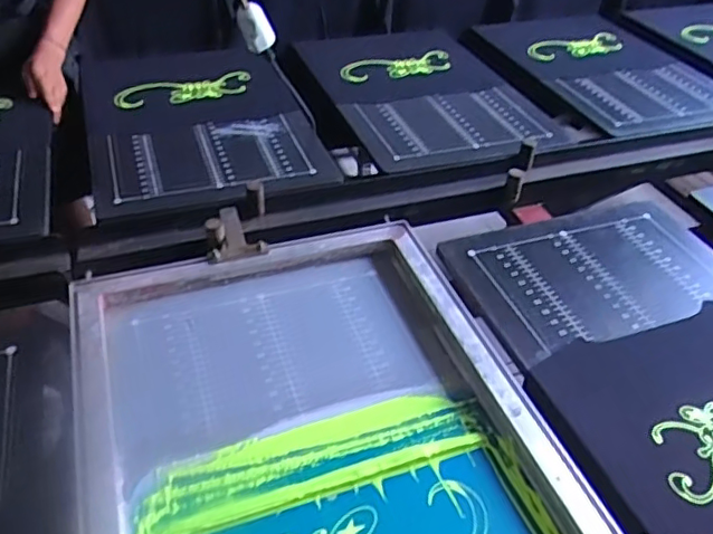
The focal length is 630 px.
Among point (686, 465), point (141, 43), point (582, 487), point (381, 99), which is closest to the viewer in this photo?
point (582, 487)

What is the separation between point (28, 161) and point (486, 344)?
798mm

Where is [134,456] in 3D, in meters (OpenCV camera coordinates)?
(-0.224, 0.191, 0.639)

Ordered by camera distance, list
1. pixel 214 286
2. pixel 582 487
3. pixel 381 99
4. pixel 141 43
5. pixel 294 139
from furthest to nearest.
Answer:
pixel 141 43
pixel 381 99
pixel 294 139
pixel 214 286
pixel 582 487

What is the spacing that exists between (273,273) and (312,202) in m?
0.169

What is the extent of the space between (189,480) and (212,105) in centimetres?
79.1

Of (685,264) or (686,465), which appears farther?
(685,264)

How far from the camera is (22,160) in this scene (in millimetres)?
1044

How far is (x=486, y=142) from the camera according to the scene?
115.1 cm

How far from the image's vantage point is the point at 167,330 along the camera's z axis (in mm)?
772

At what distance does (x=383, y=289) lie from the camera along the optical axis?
0.852m

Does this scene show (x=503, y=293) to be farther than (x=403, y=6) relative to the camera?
No

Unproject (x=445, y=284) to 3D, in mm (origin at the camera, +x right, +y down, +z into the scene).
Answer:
(116, 23, 828)

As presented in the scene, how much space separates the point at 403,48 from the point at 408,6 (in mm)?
704

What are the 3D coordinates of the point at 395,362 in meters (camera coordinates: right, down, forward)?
(0.046, 0.114, 0.754)

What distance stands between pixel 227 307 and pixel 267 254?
9.3 centimetres

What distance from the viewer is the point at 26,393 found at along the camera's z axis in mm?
691

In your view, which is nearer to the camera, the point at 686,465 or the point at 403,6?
the point at 686,465

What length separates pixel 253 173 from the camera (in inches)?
40.94

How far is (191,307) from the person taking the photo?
0.803m

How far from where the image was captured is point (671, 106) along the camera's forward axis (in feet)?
4.172

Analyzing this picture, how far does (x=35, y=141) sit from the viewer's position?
1.101m

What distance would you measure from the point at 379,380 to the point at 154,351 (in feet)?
0.872
